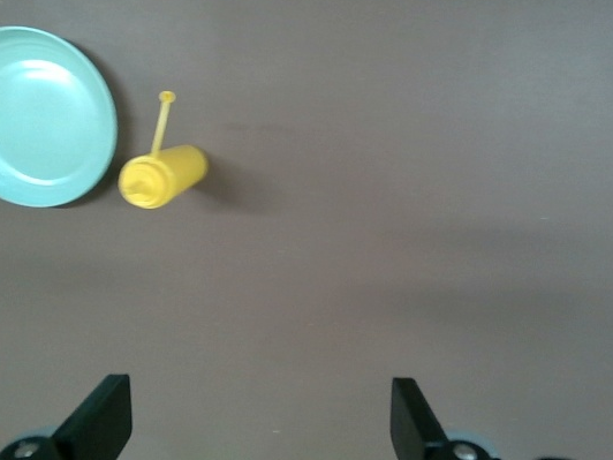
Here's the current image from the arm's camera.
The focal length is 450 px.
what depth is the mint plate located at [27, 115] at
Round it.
51 cm from the camera.

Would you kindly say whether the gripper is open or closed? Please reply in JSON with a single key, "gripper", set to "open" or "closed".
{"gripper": "open"}

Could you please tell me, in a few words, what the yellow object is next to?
A light turquoise plate

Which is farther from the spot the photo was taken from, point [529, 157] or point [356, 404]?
Point [356, 404] is further away.

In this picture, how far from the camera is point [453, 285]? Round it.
It's roughly 56 cm from the lens.

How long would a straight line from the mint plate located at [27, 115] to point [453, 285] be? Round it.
About 55 cm.

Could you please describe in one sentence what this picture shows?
A robot gripper's two black fingers appear at the bottom edge of a view of a plain grey-brown surface, with a light turquoise plate and a yellow cylindrical object with a thin stick-like part at the upper left.

